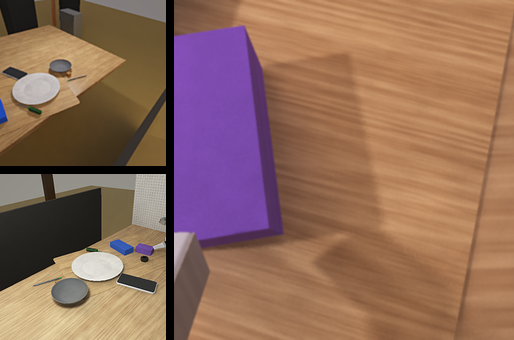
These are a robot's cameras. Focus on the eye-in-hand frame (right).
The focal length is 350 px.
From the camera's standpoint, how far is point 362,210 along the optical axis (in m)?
0.15

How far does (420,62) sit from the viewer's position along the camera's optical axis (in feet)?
0.56

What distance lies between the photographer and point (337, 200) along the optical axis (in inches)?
6.08

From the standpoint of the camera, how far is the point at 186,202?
0.12 metres

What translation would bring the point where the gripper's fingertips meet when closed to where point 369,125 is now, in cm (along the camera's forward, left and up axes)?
(5.1, -0.4, 4.6)

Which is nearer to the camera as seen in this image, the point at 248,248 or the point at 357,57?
the point at 248,248

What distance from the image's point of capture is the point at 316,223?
0.498ft

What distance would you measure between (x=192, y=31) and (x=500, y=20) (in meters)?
0.16

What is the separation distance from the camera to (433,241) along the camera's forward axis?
0.15 m

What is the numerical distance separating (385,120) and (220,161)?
0.08m

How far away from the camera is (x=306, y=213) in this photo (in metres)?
0.15

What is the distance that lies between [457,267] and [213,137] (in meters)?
0.11

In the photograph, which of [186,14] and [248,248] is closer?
[248,248]

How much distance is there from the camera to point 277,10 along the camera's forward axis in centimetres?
17.8

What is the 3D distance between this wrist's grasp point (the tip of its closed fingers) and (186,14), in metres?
0.15

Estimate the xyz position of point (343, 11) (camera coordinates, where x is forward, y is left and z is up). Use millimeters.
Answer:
(178, 0, 82)

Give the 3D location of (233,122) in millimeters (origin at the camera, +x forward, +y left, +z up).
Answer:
(128, 41, 18)

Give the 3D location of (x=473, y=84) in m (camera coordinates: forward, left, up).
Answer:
(0.169, -0.062, 0.041)

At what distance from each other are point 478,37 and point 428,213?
9.3 centimetres

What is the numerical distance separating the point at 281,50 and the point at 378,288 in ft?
0.40

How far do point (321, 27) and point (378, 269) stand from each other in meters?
0.12

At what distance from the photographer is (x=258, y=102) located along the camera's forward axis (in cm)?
14.2
